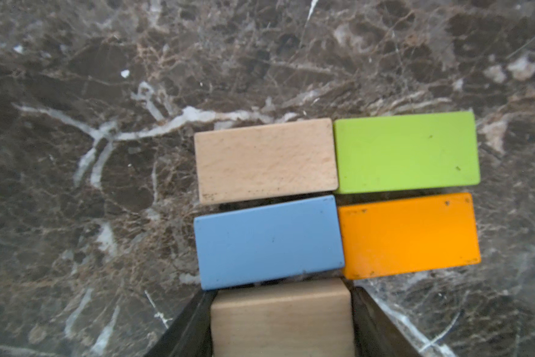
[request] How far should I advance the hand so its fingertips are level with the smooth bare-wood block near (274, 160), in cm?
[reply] 1.9cm
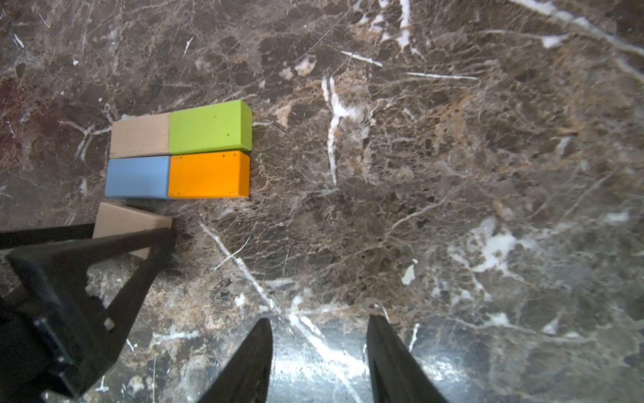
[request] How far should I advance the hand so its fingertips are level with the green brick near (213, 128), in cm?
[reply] 9.9cm
